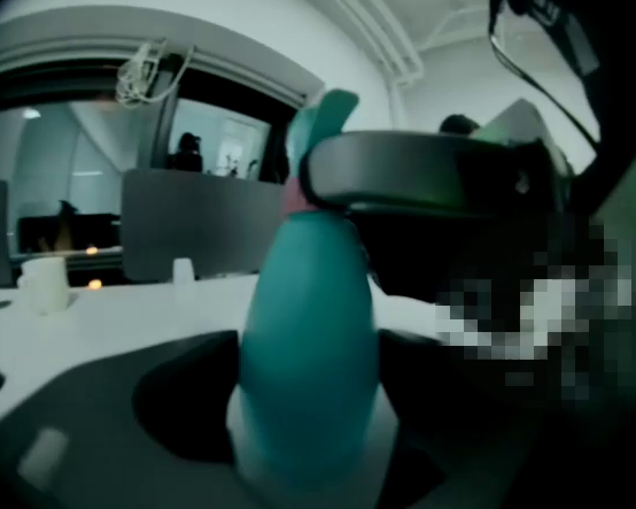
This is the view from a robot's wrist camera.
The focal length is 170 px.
Question: If you stretched a string from the spot at x=277, y=135 straight to the spot at x=149, y=203, how long would it be? (in meters) Round it. Answer in a sentence.
Answer: The 3D distance between the spot at x=277, y=135 and the spot at x=149, y=203 comes to 1.04 m.

Question: The spot at x=235, y=259 — depth? (in meters) Round it. Answer in a sentence.
Answer: From the look of it, the spot at x=235, y=259 is 0.40 m from the camera.

Question: What's the distance from my viewpoint to the spot at x=387, y=103? (in meters) Round it. Answer in a sentence.
Answer: The range from the camera to the spot at x=387, y=103 is 1.44 m.

Question: Estimate the distance that separates the spot at x=248, y=152 and the spot at x=387, y=103. (in meters) Round it. Answer in a sentence.
Answer: Measured in 3D, the distance from the spot at x=248, y=152 to the spot at x=387, y=103 is 1.61 m.

